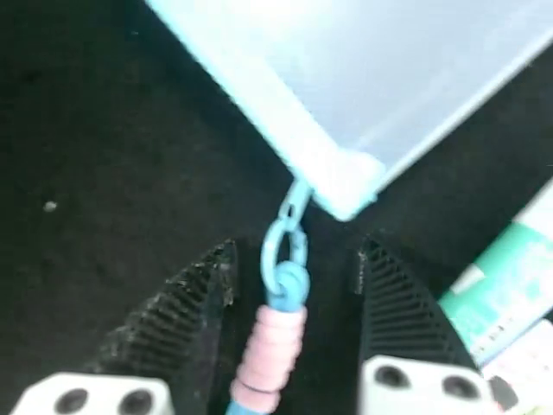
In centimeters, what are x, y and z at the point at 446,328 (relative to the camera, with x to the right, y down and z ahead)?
(3.9, 2.8, 8.9)

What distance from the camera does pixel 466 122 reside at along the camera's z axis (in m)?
0.132

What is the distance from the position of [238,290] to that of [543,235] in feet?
0.327

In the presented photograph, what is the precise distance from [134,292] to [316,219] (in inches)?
2.58

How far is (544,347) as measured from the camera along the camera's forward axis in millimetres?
130

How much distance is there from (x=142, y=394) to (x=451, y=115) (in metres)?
0.120

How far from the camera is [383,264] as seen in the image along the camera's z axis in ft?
0.373

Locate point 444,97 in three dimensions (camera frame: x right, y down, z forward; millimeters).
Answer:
(57, -35, 129)

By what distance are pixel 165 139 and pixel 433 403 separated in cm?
9.9

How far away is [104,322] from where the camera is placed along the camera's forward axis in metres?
0.131

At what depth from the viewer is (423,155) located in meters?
0.133

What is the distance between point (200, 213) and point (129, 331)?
0.156ft

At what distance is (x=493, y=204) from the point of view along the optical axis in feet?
0.451

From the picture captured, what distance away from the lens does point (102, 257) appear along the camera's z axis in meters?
0.128

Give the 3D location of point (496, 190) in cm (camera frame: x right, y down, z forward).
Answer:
(7.8, -0.5, 13.7)

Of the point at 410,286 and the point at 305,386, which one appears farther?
the point at 305,386

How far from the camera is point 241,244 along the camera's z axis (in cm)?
13.2

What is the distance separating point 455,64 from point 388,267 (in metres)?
0.071

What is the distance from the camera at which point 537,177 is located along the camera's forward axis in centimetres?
13.7
